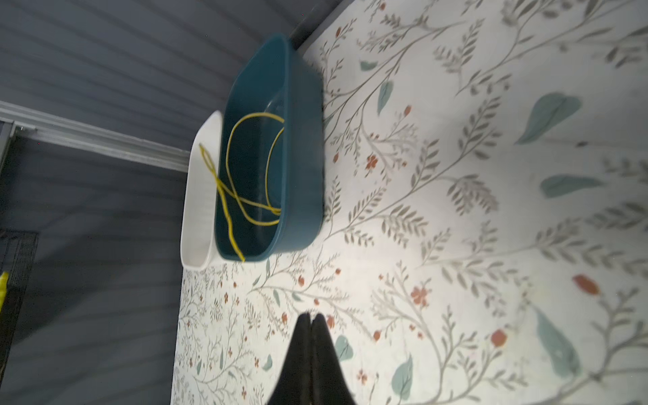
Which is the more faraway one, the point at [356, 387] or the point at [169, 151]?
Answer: The point at [169, 151].
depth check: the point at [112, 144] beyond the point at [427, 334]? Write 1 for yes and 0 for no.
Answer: 1
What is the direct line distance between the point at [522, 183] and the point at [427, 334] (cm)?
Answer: 11.2 centimeters.
